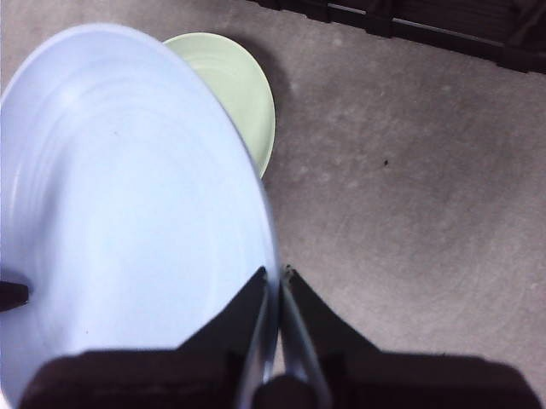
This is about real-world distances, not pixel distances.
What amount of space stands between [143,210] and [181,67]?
0.229 ft

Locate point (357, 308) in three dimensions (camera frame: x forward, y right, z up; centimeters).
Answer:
(34.2, 6.9, -9.4)

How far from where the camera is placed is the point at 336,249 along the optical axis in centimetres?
35.2

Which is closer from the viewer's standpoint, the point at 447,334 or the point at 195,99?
the point at 195,99

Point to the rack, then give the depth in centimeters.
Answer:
[426,25], 31.4 centimeters

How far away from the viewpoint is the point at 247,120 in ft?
1.29

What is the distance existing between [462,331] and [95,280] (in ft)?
0.90

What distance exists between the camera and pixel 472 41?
0.30 m

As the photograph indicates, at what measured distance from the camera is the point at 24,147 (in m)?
0.20

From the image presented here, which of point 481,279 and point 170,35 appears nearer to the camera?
point 481,279

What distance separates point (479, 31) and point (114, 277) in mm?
317

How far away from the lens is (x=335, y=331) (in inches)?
3.48

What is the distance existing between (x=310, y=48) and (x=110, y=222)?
0.880ft

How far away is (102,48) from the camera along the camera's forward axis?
0.522ft

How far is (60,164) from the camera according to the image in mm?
198

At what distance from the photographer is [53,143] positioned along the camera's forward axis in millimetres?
196

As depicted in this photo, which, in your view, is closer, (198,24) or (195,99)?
(195,99)

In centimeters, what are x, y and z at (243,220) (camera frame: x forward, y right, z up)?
(14.9, -1.4, -0.7)
